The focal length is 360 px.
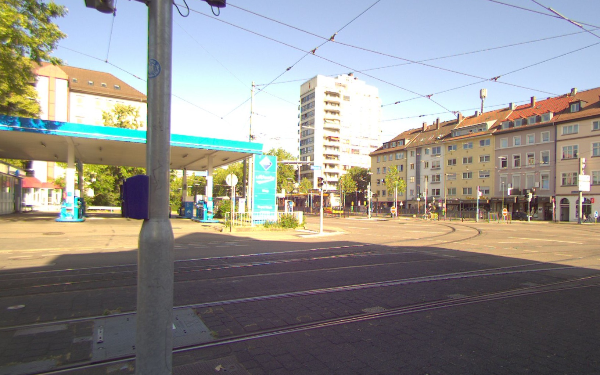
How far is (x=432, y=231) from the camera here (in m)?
18.0

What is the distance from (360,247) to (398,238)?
3.59 metres

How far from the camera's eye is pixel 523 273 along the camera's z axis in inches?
281

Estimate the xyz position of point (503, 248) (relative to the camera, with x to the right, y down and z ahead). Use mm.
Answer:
(6464, 1865, 11194)

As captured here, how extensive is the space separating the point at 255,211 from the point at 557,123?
178ft

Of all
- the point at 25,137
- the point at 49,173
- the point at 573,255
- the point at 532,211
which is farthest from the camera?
the point at 532,211

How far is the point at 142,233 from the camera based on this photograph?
15.4 metres

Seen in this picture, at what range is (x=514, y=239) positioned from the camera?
1402 centimetres

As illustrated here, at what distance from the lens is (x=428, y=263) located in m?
8.06

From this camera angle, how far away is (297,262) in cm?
812

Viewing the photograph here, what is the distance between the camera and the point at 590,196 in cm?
4904

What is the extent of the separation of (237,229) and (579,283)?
1385 cm

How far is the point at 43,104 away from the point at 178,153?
112ft

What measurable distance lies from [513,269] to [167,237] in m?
12.1

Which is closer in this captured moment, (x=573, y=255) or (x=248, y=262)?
(x=248, y=262)

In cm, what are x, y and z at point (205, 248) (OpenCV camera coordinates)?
(-278, 175, 1073)

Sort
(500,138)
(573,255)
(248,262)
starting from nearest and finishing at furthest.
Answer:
(248,262)
(573,255)
(500,138)

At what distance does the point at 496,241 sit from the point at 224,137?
16.5 meters

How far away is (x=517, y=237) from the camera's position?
14.8 m

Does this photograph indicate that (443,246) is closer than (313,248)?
No

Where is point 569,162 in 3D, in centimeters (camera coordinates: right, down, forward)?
(3949, -348, 5172)

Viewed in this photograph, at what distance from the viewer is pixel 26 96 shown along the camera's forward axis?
4643cm
